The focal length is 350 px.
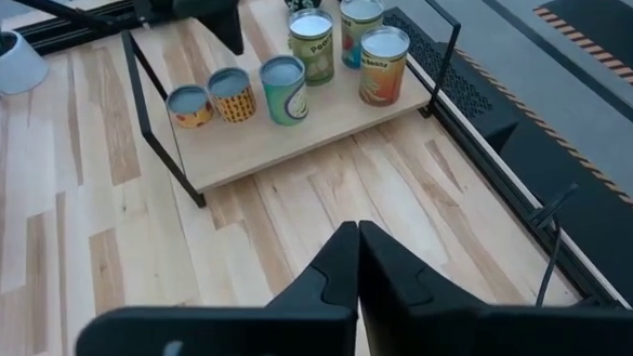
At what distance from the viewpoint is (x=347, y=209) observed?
0.522m

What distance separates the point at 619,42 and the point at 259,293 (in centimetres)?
243.4

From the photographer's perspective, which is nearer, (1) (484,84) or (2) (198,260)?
(2) (198,260)

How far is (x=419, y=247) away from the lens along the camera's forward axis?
0.484 m

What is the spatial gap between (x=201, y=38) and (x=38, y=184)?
412mm

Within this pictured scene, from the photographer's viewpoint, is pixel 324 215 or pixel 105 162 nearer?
pixel 324 215

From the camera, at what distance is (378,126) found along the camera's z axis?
60.0cm

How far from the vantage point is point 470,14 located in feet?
6.936

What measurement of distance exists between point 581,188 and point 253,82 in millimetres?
1485

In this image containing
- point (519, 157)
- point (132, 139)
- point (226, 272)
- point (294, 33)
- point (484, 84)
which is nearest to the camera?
point (226, 272)

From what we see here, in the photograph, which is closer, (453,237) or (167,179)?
(453,237)

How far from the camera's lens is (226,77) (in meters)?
0.543

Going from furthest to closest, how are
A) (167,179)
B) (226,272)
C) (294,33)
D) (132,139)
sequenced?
(132,139)
(167,179)
(294,33)
(226,272)

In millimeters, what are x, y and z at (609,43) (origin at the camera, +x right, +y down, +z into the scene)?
(1623, -743, 1894)

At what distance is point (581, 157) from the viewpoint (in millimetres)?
1517

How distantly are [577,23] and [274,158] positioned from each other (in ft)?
7.666

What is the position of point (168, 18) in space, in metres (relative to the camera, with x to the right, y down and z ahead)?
(-0.333, -0.357, 0.791)

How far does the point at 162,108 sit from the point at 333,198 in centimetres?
36.7

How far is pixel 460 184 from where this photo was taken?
53.2 centimetres

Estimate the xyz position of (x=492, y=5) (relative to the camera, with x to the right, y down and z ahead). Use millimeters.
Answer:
(1097, -1070, 2147)

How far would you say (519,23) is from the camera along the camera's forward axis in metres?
2.044

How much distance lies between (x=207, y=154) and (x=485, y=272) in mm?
428

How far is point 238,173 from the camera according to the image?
0.515 metres
